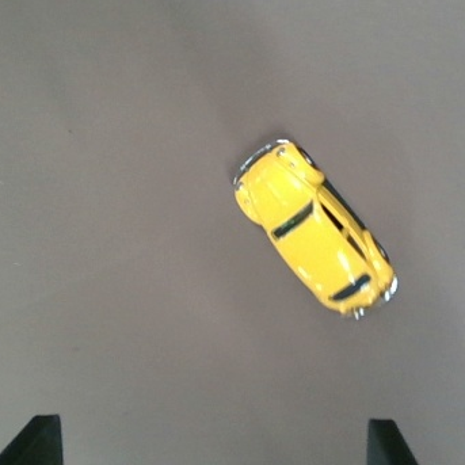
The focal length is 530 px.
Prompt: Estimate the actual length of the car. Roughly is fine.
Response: My estimate is 4 inches.

